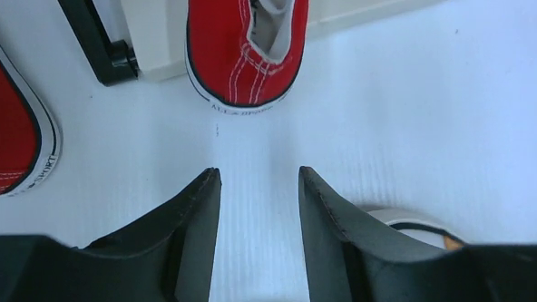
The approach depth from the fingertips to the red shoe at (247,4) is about 3 inches.
